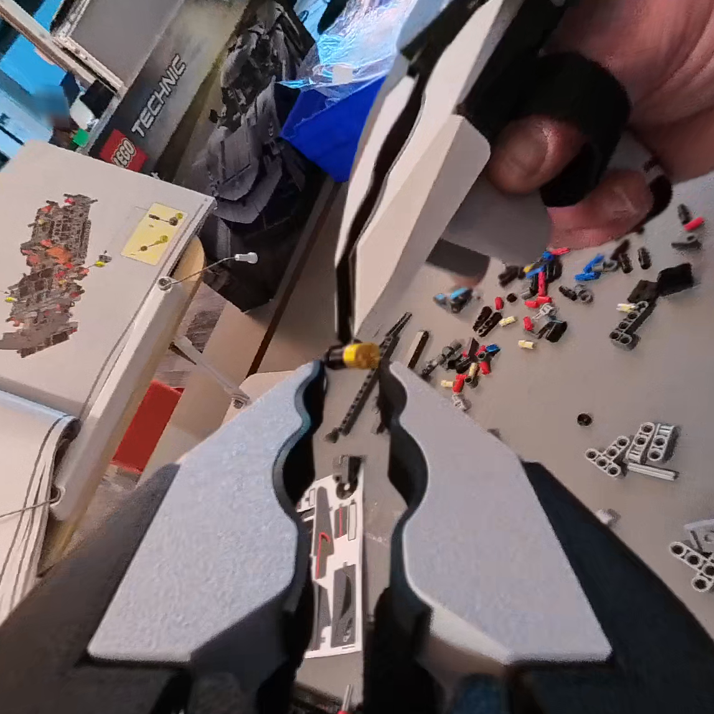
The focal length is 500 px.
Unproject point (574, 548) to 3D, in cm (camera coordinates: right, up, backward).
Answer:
(3.3, -3.0, -7.4)

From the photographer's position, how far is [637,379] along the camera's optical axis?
308mm

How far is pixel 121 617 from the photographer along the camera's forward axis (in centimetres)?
6.3

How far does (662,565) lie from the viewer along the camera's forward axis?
0.245 metres

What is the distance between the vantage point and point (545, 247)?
174mm

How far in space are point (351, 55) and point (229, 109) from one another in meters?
0.164

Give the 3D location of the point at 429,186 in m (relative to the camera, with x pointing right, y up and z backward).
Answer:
(0.020, 0.045, -0.143)

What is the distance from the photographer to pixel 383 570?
347 millimetres

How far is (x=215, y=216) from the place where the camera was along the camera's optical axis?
2.115 feet

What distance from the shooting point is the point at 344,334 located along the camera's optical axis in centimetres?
15.7

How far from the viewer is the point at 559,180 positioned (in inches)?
6.65

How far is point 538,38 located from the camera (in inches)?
5.56

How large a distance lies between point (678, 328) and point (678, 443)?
0.248 ft

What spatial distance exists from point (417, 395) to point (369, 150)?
110mm

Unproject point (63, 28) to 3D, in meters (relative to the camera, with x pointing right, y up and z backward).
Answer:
(-0.455, 0.499, -0.847)
